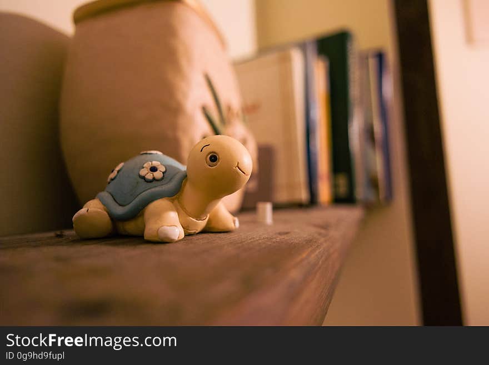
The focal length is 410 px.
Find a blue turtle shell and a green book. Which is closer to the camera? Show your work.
Blue turtle shell: at (138, 187), depth ≈ 23.9 cm
Green book: at (342, 111), depth ≈ 55.3 cm
Depths: 23.9 < 55.3
Closer: blue turtle shell
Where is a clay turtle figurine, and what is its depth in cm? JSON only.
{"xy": [169, 194], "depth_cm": 23.7}
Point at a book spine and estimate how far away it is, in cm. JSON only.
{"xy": [312, 120], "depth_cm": 51.3}
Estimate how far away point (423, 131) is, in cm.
62.4
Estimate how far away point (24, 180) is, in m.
0.306
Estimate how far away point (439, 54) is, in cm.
58.7
